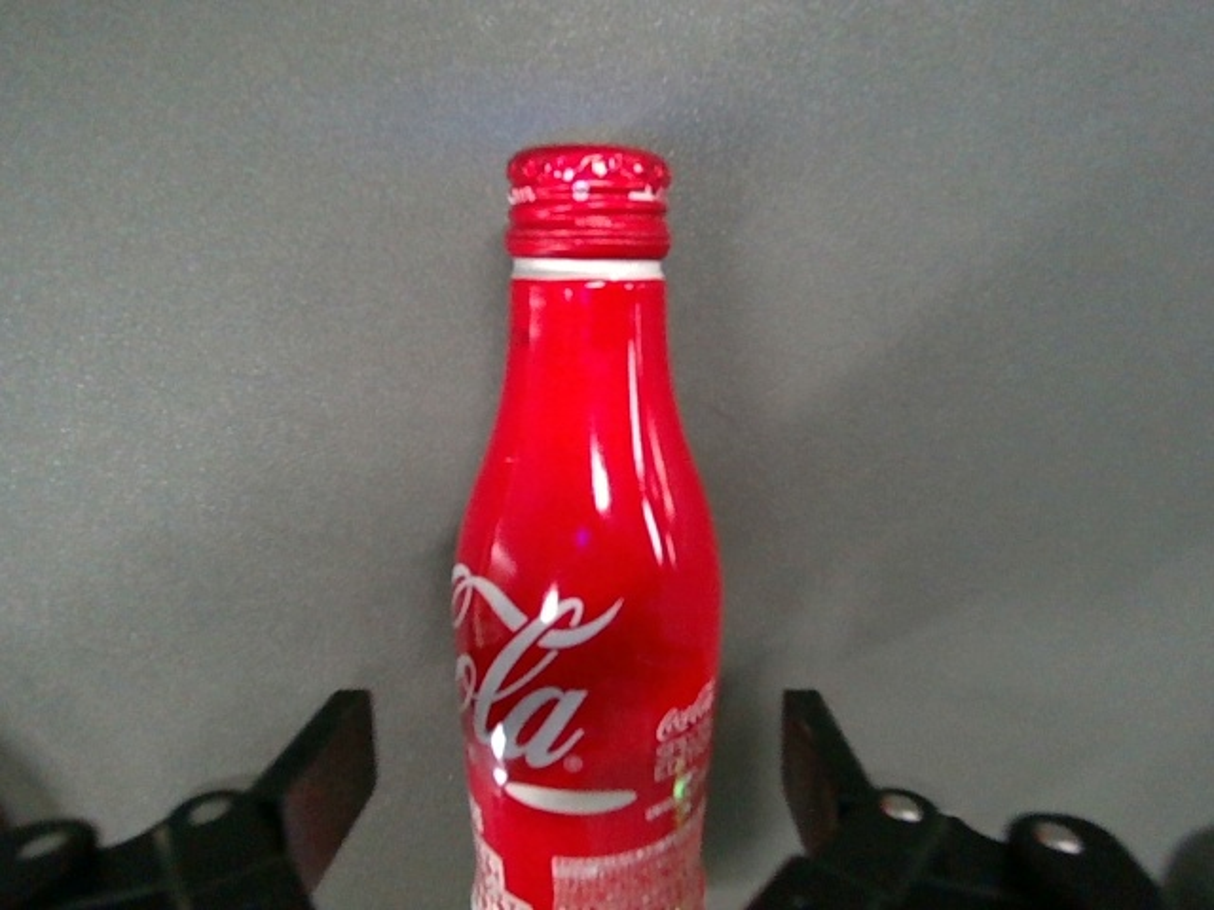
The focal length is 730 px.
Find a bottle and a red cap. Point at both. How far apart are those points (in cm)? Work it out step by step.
Bottle: pixel (590, 512), depth ≈ 11.5 cm
Red cap: pixel (587, 196), depth ≈ 11.5 cm
Offset across the image ≈ 5.0 cm
Depth offset = 11.5 − 11.5 = 0.0 cm
Distance = √(offset across the image² + depth offset²) = √(5.0² + 0.0²) = 5.0 cm
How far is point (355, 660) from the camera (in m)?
0.17
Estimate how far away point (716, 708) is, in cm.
18.1
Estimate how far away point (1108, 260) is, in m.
0.16
